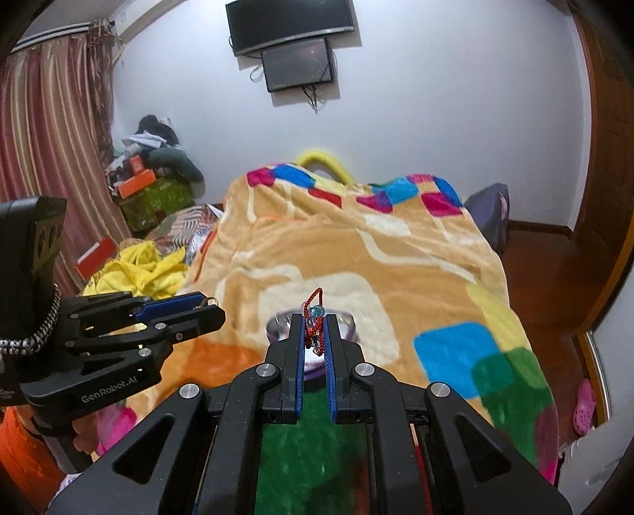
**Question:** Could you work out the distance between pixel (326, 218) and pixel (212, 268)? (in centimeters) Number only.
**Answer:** 31.1

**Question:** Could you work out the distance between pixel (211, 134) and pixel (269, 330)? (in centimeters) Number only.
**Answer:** 169.2

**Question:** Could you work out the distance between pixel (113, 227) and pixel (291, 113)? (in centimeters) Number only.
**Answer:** 158.2

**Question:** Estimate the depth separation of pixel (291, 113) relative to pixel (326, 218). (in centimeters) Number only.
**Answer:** 76.1

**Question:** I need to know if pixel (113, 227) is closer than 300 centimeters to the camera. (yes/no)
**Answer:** yes

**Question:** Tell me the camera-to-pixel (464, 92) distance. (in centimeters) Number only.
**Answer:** 94.4

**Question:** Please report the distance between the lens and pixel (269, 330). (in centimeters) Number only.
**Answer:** 27.3

